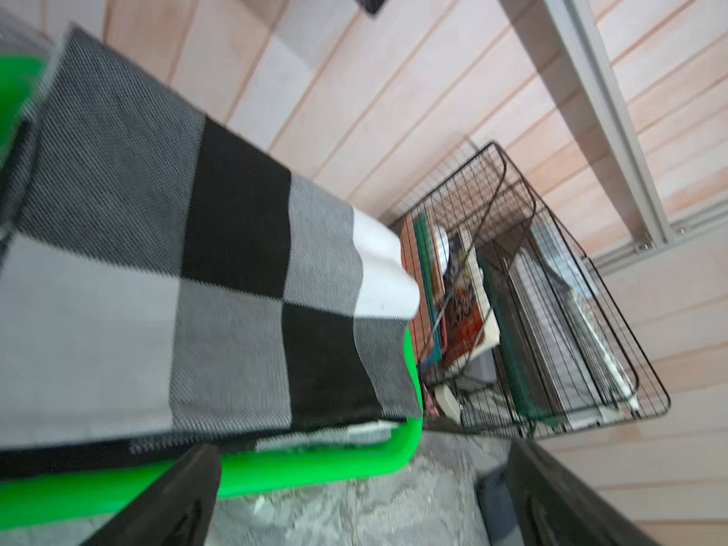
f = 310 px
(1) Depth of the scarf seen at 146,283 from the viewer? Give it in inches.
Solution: 7.5
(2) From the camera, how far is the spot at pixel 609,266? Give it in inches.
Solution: 27.3
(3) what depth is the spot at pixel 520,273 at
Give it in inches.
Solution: 20.4
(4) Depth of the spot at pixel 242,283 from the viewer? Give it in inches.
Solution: 9.2
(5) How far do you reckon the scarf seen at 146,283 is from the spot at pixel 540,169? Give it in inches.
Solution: 22.0
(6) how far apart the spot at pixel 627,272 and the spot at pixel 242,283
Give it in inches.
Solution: 32.0
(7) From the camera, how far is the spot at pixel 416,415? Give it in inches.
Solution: 11.4
